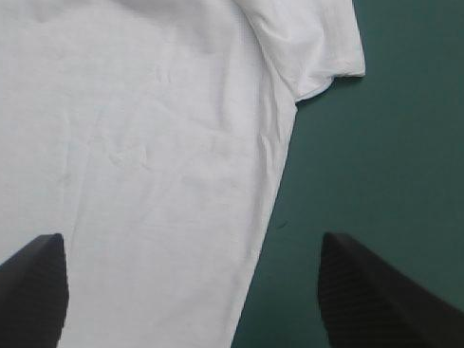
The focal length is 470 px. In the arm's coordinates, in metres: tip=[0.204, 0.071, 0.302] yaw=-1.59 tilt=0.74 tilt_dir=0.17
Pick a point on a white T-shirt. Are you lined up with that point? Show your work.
White T-shirt: pixel (97, 90)
Spot straight below the gripper: (235, 301)
Error right in the image ≈ -0.113 m
Error up in the image ≈ 0.168 m
Image right, in the arm's axes = (cos(yaw), sin(yaw)) = (cos(-1.59), sin(-1.59)) = (-0.019, -1.000)
Image up, in the arm's axes = (-sin(yaw), cos(yaw)) = (1.000, -0.019)
Move = error right × image right + error up × image up = -0.113 × (-0.019, -1.000) + 0.168 × (1.000, -0.019) = (0.170, 0.110) m
Goal = tip + move = (0.204, 0.071) + (0.170, 0.110) = (0.374, 0.181) m
Length of the move = √(0.170² + 0.110²) = 0.202 m
Lined up (within 0.02 m)? 0.202 ≥ 0.02, so no
